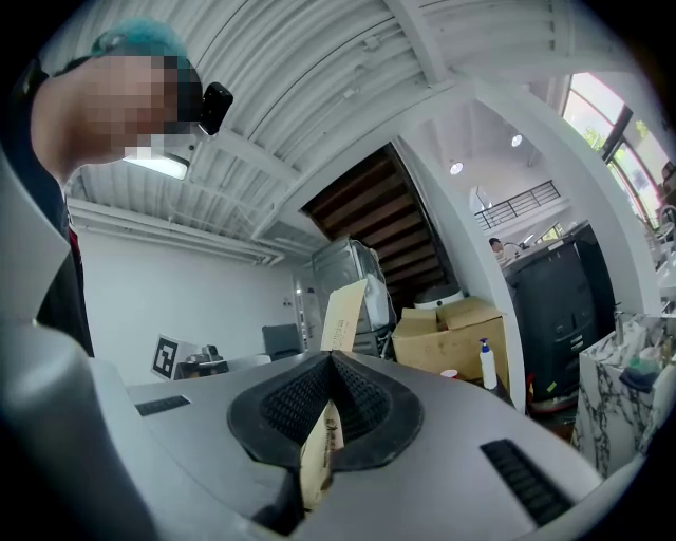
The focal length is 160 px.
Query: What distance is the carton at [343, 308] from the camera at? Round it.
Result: 5 inches
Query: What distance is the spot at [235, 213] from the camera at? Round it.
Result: 75 inches
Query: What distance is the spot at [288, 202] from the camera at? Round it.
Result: 67 inches
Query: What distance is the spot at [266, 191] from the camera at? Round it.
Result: 69 inches
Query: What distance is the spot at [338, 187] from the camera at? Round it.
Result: 70 inches
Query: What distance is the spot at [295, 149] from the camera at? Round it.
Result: 53 inches
